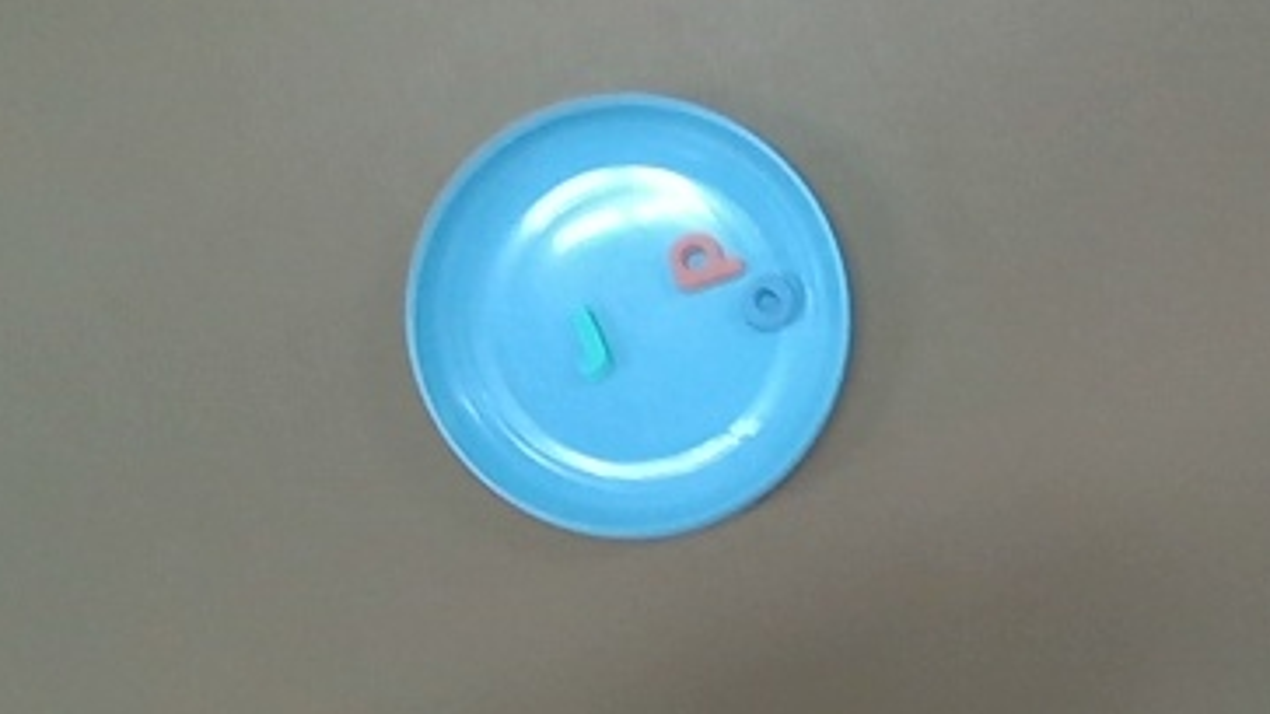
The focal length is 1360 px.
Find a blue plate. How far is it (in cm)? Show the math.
Location: (537, 446)
Opposite edges: (407, 316), (851, 316)
Span in the image = 851 - 407 = 444 px
Actual span: about 19.9 cm
Depth = focal length * actual span / span in the image = 1360 * 19.9 / 444 = 61.0 cm
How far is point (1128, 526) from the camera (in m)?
0.643
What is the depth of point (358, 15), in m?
0.623
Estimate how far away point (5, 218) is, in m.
0.623
